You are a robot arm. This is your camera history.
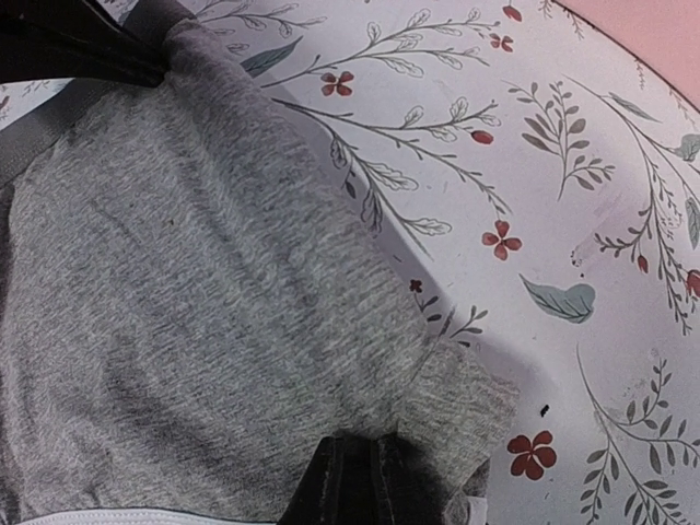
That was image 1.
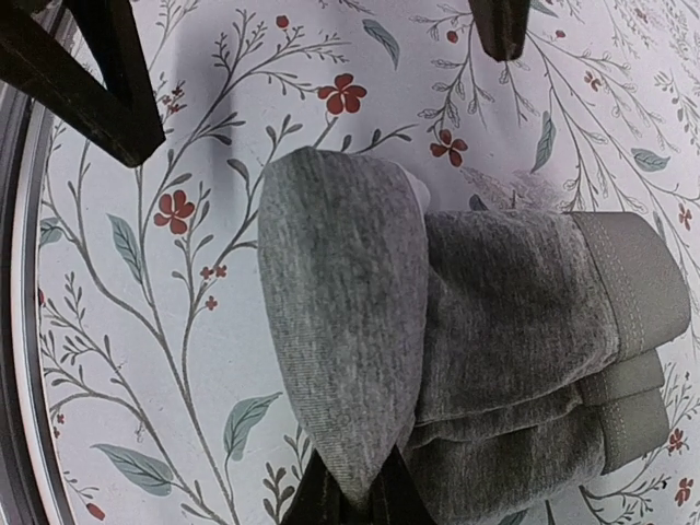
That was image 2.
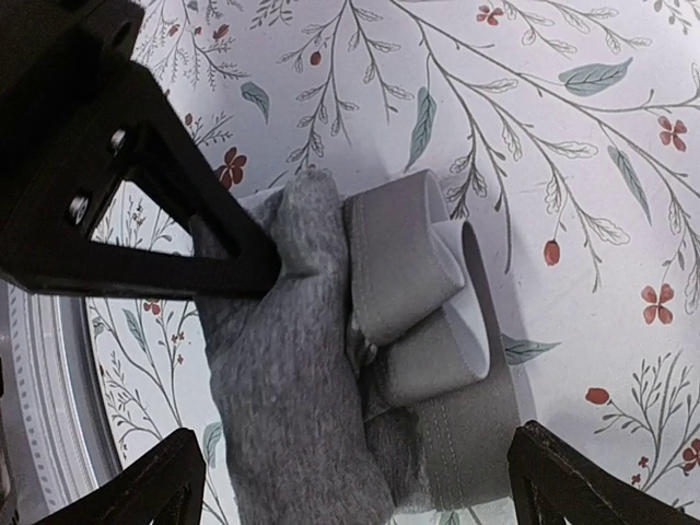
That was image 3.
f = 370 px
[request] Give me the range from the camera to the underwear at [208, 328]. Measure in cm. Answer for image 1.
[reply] 10.3
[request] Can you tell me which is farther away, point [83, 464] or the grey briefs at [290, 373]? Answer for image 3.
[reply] point [83, 464]
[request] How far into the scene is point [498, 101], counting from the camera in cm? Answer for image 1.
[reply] 12.5
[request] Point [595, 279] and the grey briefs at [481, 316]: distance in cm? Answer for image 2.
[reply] 3.7
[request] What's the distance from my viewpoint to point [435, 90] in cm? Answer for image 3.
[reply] 13.0
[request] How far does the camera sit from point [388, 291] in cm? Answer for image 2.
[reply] 7.5
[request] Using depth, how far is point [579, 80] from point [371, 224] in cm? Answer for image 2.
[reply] 15.8
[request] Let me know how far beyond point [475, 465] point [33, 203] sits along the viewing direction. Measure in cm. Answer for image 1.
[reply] 3.6
